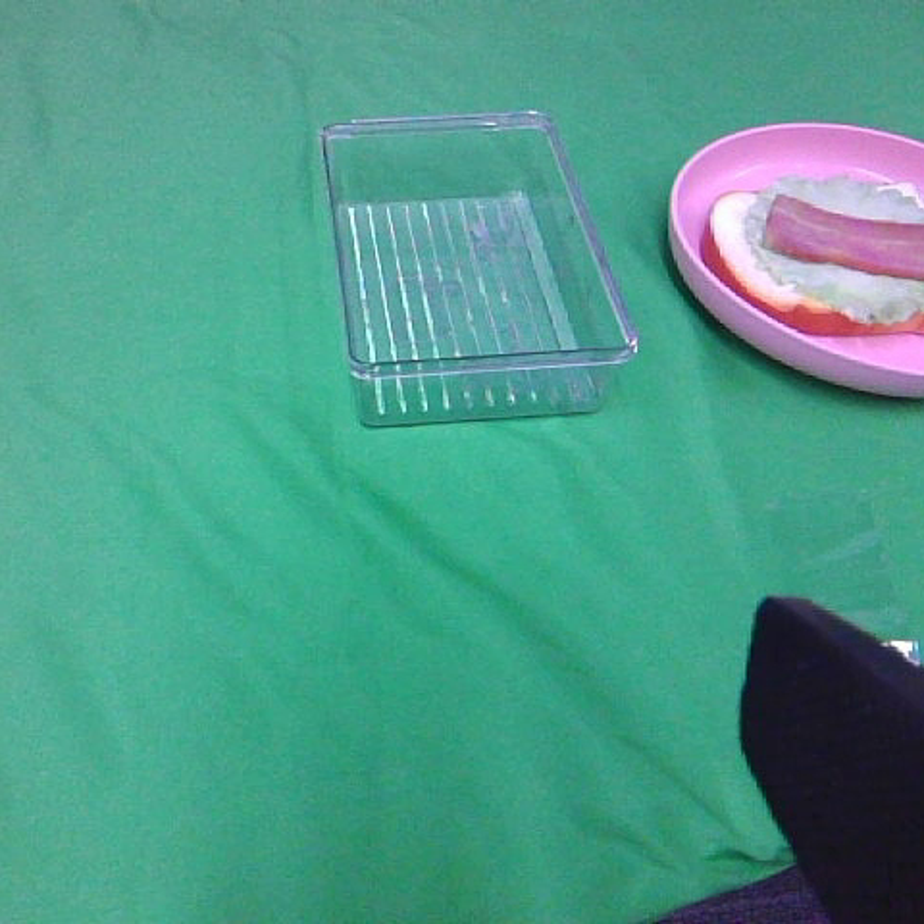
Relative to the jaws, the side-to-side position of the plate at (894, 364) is 25.7 cm to the right.
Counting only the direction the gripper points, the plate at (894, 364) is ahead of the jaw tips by 32.9 cm.
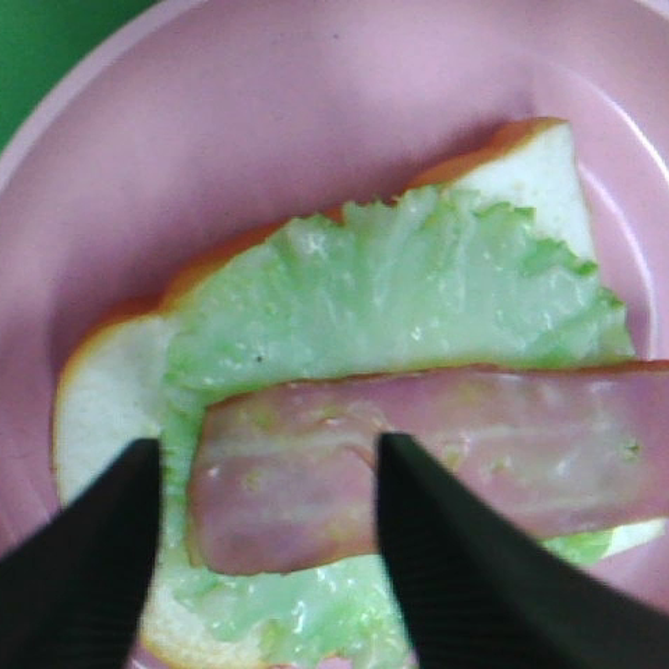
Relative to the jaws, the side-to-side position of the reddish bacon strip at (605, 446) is 7.7 cm to the right.
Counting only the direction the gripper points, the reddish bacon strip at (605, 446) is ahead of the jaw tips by 3.3 cm.
